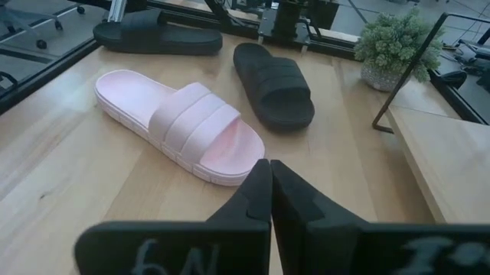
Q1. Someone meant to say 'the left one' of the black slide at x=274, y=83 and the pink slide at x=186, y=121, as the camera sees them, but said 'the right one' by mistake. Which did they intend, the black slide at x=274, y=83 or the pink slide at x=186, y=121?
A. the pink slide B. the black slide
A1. A.

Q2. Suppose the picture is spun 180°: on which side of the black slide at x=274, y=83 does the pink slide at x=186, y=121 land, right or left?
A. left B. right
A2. B.

